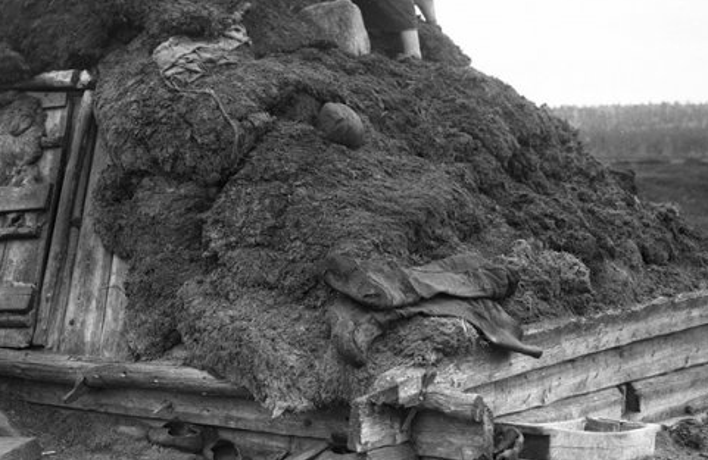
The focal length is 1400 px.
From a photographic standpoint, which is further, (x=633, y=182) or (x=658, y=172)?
(x=658, y=172)

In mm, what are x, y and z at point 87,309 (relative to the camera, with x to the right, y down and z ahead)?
(-1544, 466, 8067)

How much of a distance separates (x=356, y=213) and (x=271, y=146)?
760mm

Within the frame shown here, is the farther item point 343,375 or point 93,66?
point 93,66

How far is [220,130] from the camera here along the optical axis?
7.74 metres

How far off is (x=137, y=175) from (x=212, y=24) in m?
1.06

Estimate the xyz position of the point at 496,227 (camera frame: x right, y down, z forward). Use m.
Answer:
(0.79, -0.02, 8.08)

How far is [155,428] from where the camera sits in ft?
24.5

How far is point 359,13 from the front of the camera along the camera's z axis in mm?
9180

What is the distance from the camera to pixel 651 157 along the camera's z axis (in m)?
30.8

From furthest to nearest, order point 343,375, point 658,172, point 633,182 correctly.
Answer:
point 658,172
point 633,182
point 343,375

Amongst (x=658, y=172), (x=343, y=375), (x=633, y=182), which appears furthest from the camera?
(x=658, y=172)

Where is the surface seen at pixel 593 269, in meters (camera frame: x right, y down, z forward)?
(1.40, 0.22, 8.55)

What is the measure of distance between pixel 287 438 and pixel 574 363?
69.6 inches

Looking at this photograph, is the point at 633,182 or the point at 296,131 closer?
the point at 296,131

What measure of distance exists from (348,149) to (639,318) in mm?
1954

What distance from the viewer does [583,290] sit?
8.12 meters

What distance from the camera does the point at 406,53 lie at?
945 cm

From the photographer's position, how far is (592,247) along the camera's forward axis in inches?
338

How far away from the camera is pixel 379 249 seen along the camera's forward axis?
716 cm

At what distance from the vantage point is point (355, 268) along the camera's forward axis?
6911 mm

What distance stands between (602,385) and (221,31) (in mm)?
3006

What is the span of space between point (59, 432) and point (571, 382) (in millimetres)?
2826
